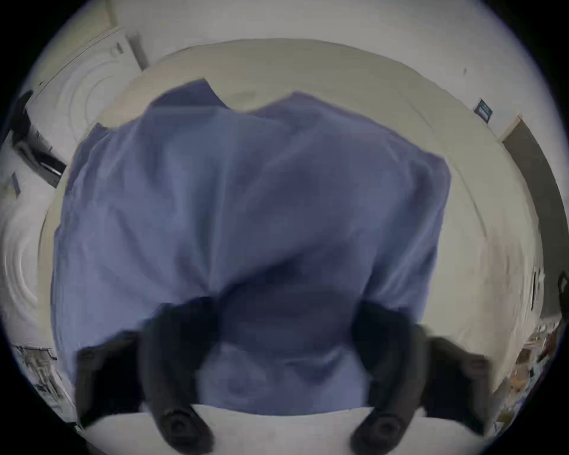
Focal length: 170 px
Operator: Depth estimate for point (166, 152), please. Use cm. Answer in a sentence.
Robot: In camera coordinates, point (166, 152) has a depth of 13.7 cm.
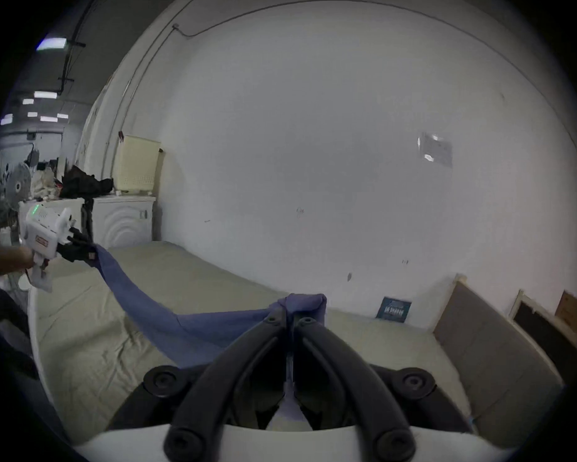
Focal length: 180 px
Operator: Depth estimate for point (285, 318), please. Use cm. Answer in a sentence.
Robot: In camera coordinates, point (285, 318) has a depth of 9.5 cm.
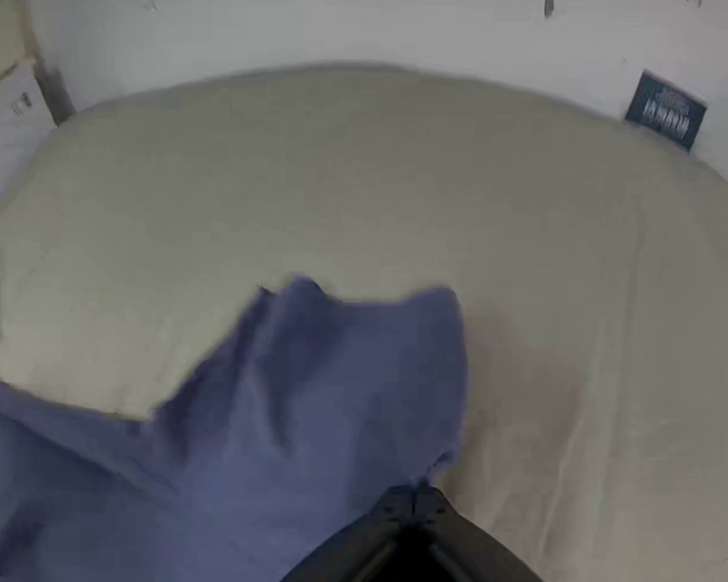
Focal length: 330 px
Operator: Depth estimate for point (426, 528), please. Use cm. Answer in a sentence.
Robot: In camera coordinates, point (426, 528) has a depth of 7.1 cm.
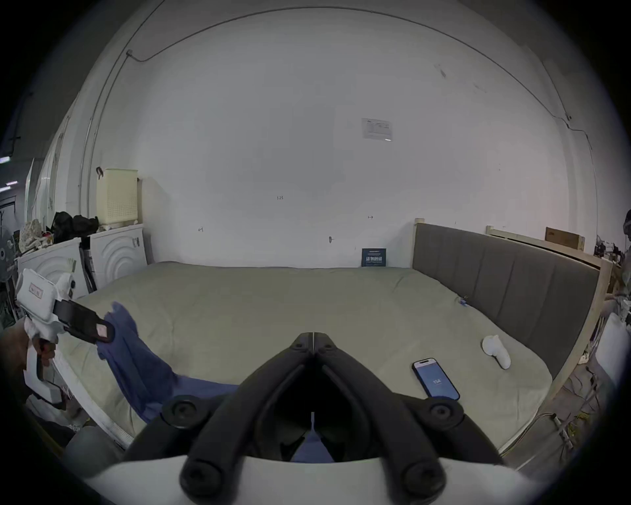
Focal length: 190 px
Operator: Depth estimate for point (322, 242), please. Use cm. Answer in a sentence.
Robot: In camera coordinates, point (322, 242) has a depth of 126.1 cm.
